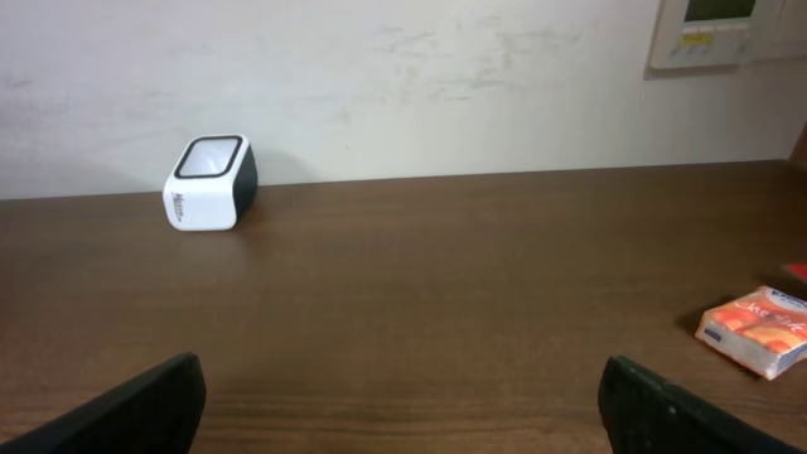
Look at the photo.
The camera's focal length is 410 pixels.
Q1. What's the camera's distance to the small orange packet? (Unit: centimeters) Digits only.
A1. 29.2

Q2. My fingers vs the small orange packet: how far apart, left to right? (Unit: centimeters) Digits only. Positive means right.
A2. +25.3

